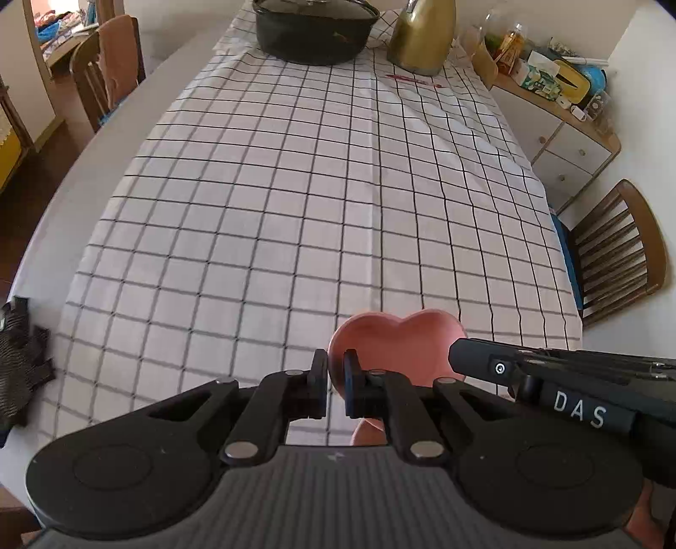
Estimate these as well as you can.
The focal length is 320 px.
Prompt: camera to the black lidded pot at pixel <314, 30> distance pls
I need it in mm. Just the number.
Response: 452

Prompt: Measure how far the gold kettle at pixel <422, 38> and pixel <126, 225> are from each other. I need it in mm. Just the number.
Response: 685

Prompt: what's the real distance the pink heart-shaped dish at pixel <397, 342> to pixel <136, 124>
I need it in mm. Just the number.
Response: 518

Prompt: What depth does the camera see the red pen at pixel <414, 80> at? I need it in mm. Just the number.
Response: 585

Prompt: Between the black lidded pot at pixel <314, 30> and the cluttered cabinet at pixel <554, 108>, what's the distance? I need it in mm. Just the number.
Response: 777

Prompt: Compared with the gold kettle at pixel <422, 38>, is the checked tablecloth at pixel <295, 190> farther from the camera?
Response: no

Prompt: Tell me how far into the scene the pink heart-shaped dish at pixel <397, 342> sits, measured from the camera. I need it in mm. Just the number.
Response: 167

